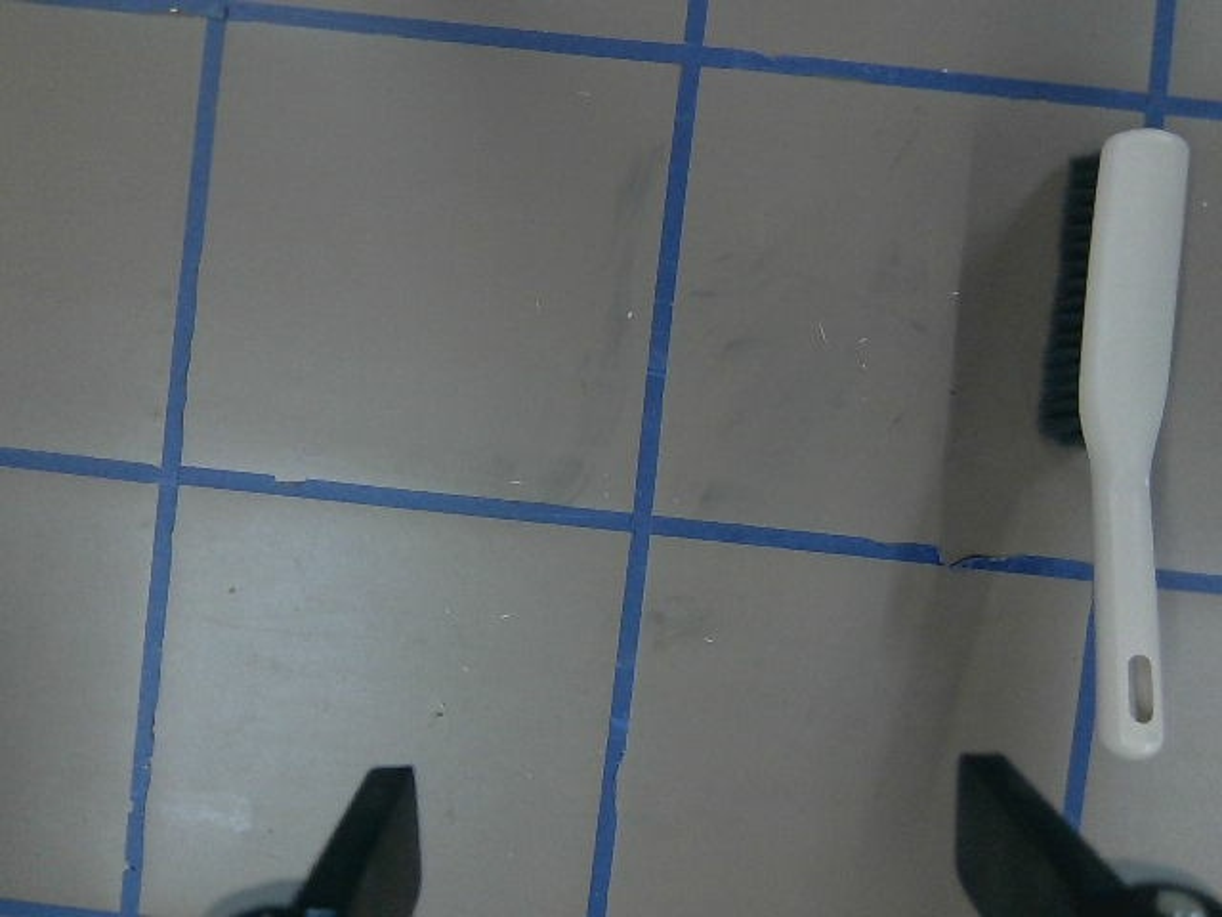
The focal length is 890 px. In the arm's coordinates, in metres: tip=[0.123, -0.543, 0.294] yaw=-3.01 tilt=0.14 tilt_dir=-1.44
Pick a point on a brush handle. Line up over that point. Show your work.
Brush handle: pixel (1142, 163)
Going straight down, the gripper lands at: (645, 594)
Gap right in the picture ≈ 0.225 m
Gap up in the picture ≈ 0.194 m
Picture right, in the arm's axes = (cos(yaw), sin(yaw)) = (cos(-3.01), sin(-3.01)) = (-0.991, -0.131)
Picture up, in the arm's axes = (-sin(yaw), cos(yaw)) = (0.131, -0.991)
Move = gap right · picture right + gap up · picture up = 0.225 · (-0.991, -0.131) + 0.194 · (0.131, -0.991) = (-0.198, -0.222) m
Goal = tip + move = (0.123, -0.543) + (-0.198, -0.222) = (-0.075, -0.765) m
Distance to move = √((-0.198)² + (-0.222)²) = 0.297 m
Lined up already (within 0.02 m)? 0.297 ≥ 0.02, so no
